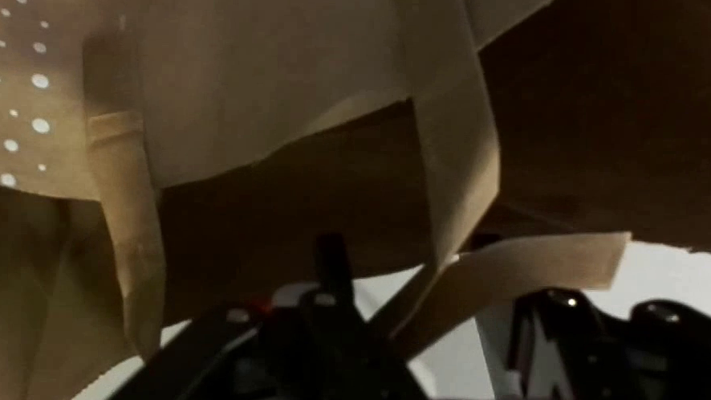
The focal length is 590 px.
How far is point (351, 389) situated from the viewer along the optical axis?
0.298 ft

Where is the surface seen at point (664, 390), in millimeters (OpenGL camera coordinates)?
(61, -38, -121)

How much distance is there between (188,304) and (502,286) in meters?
0.102

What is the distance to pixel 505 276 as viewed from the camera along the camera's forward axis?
0.433 feet

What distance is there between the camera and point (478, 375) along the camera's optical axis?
584 millimetres

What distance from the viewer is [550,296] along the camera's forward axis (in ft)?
0.434

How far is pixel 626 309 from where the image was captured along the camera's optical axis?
63.2 cm

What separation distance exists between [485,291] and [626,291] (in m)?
0.580

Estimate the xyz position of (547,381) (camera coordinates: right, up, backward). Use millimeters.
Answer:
(36, -34, -113)

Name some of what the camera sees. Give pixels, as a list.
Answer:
- paper handle (459, 174)

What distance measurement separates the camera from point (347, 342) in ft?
0.341

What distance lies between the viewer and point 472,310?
132 mm

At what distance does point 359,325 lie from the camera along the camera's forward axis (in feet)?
0.380

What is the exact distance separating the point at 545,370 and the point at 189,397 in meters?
0.068
